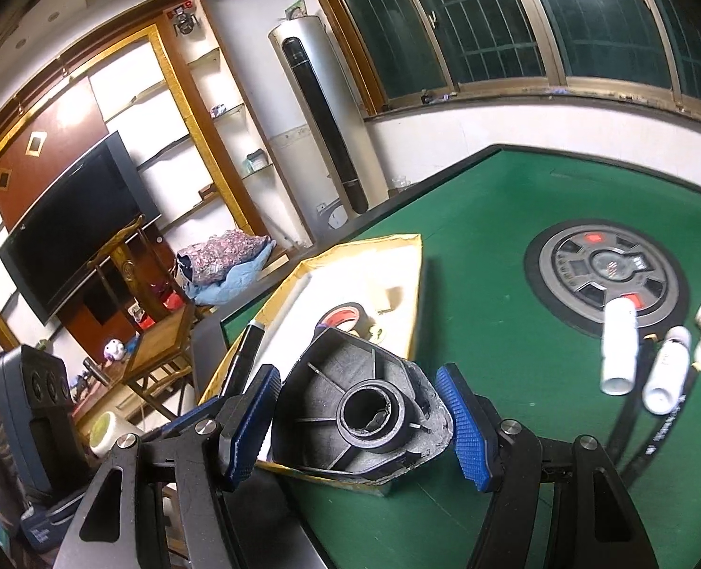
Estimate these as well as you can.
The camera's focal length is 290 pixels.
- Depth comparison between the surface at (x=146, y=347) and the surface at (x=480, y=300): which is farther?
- the surface at (x=146, y=347)
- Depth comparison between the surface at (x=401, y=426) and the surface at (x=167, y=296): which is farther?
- the surface at (x=167, y=296)
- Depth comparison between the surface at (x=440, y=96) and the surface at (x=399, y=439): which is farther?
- the surface at (x=440, y=96)
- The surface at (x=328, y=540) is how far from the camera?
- 0.142 m
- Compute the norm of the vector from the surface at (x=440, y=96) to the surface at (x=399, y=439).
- 1.804 m
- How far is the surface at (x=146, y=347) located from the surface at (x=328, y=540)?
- 1.345 m
